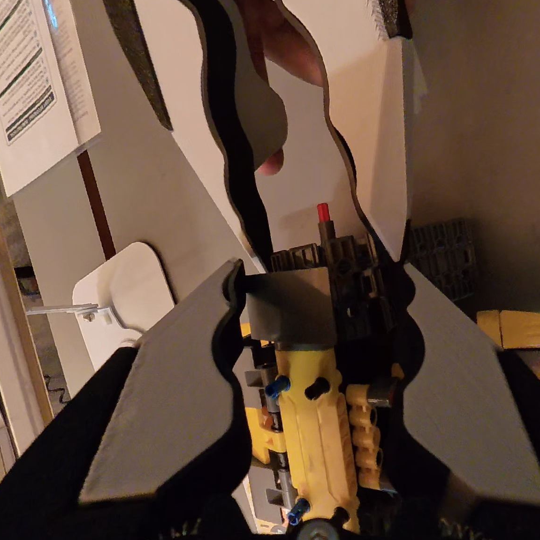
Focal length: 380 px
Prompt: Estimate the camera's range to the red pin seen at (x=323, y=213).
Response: It's roughly 158 millimeters from the lens.

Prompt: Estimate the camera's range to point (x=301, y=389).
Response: It's roughly 130 millimeters from the lens.

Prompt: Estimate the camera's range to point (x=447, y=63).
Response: It's roughly 202 millimeters from the lens.

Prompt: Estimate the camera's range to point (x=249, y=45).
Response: It's roughly 156 millimeters from the lens.

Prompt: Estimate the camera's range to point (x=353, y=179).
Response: It's roughly 119 millimeters from the lens.

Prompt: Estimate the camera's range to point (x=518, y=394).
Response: It's roughly 71 millimeters from the lens.

